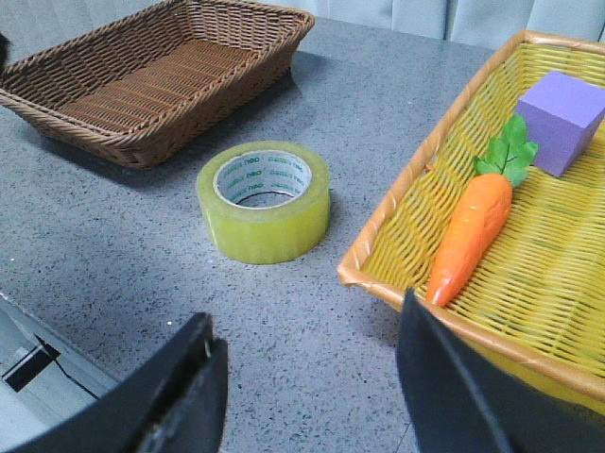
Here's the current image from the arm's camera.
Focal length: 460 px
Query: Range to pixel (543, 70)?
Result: I'd estimate 49.3cm.
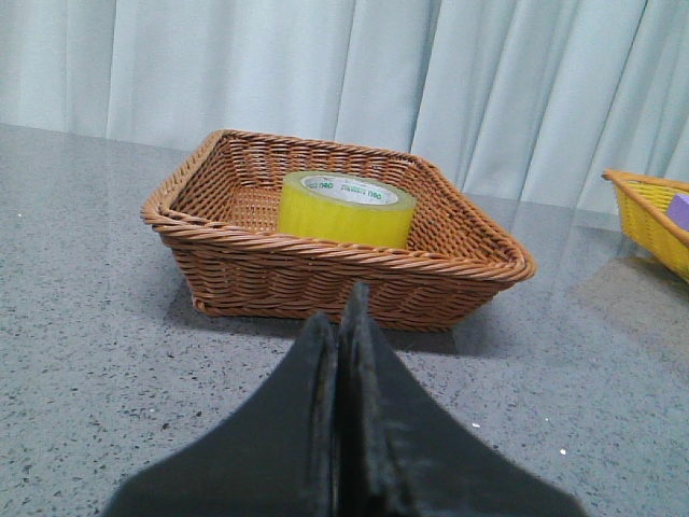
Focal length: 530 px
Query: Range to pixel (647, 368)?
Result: I'd estimate 36.7cm.
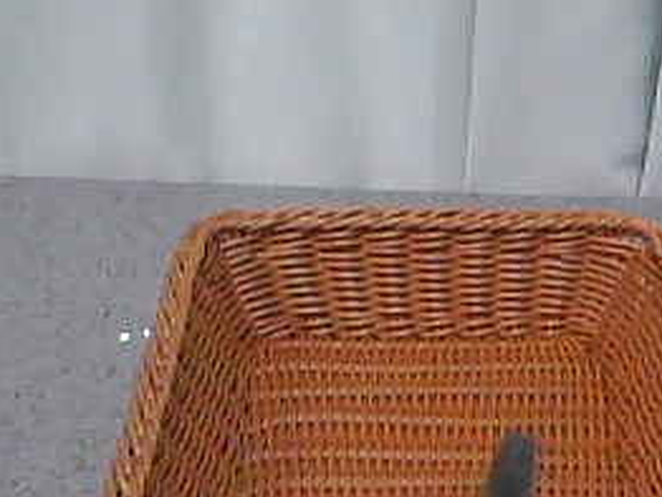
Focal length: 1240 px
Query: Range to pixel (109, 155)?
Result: I'd estimate 80.5cm.
